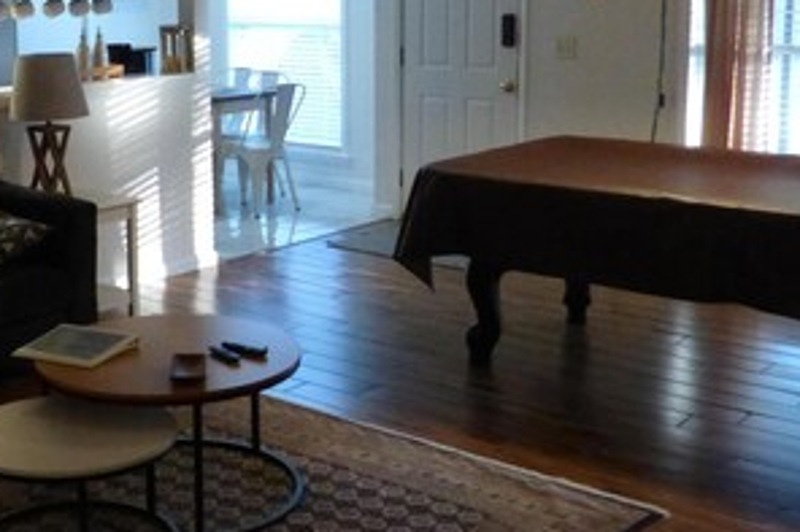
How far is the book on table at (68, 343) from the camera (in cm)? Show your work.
Opposite edges: (21, 345), (134, 349)
Real size ≈ 32.2 cm
Size in the image = √((134 − 21)² + (349 − 345)²) = 113 px
Focal length ≈ 1260 px
Depth = focal length × real size ÷ size in the image = 1260 × 32.2 ÷ 113 = 359.0 cm
